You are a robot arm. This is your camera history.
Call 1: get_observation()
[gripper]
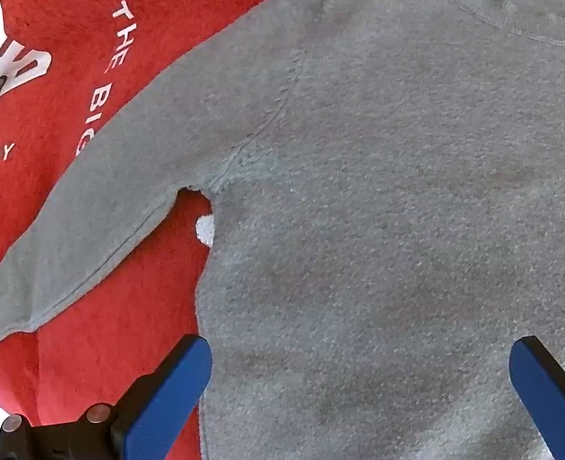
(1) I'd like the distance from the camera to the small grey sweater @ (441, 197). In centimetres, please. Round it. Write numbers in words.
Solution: Eighteen centimetres.
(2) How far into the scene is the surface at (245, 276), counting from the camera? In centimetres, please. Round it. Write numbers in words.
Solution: Twenty-one centimetres.
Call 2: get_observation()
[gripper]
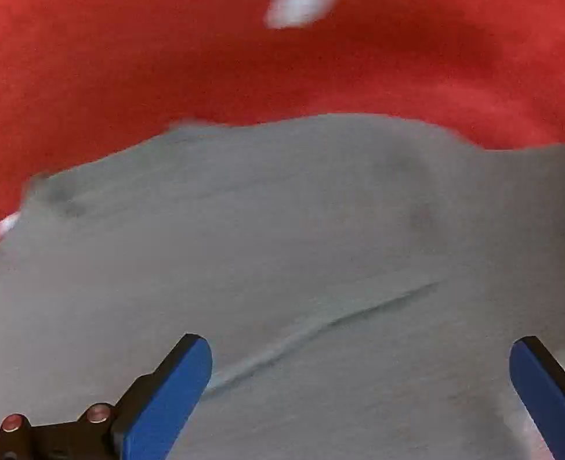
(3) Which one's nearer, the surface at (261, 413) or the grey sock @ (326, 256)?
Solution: The surface at (261, 413).
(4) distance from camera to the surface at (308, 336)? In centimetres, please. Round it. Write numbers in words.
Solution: Nineteen centimetres.
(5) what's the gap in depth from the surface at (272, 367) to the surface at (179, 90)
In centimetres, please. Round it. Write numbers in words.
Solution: Five centimetres.
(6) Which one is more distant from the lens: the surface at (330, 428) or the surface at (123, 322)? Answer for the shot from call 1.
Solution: The surface at (123, 322).
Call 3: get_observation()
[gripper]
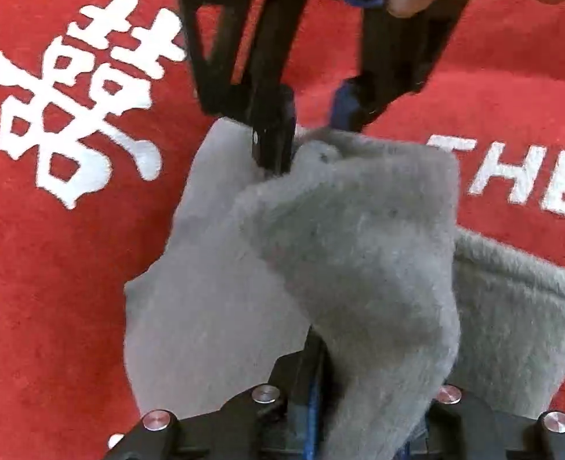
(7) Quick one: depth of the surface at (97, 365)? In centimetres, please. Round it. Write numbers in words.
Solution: Thirty-four centimetres.
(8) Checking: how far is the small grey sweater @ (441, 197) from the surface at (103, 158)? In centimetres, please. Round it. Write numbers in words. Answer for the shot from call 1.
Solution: Twenty-six centimetres.
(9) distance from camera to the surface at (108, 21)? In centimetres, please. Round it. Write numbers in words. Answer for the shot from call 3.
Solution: Twenty-eight centimetres.
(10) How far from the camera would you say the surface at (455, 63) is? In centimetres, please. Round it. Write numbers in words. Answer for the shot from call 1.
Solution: Twenty centimetres.
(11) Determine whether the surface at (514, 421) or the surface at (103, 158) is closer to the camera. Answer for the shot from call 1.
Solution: The surface at (514, 421).
